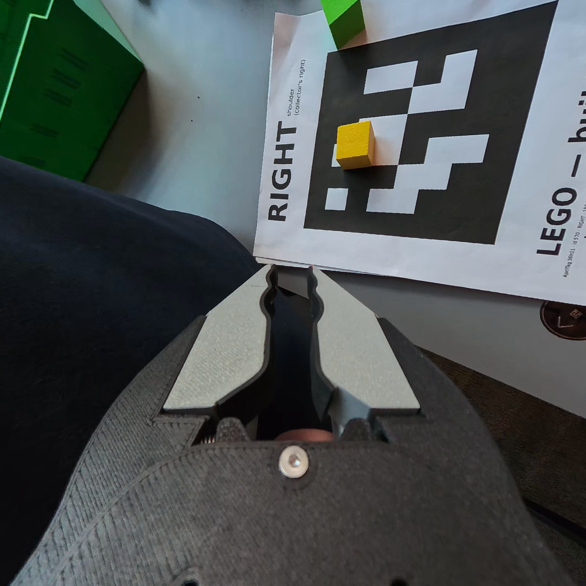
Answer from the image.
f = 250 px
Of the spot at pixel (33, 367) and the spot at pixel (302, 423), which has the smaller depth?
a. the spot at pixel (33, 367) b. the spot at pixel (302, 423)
a
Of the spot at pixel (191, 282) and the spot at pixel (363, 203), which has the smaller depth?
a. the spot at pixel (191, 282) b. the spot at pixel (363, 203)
a
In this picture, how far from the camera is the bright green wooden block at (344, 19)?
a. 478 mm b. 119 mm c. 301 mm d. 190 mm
d
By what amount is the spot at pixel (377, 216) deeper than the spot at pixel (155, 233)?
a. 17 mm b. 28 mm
b
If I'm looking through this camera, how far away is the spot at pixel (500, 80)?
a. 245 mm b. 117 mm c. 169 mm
c
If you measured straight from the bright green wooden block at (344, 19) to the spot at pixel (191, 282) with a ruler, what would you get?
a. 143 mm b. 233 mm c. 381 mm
b
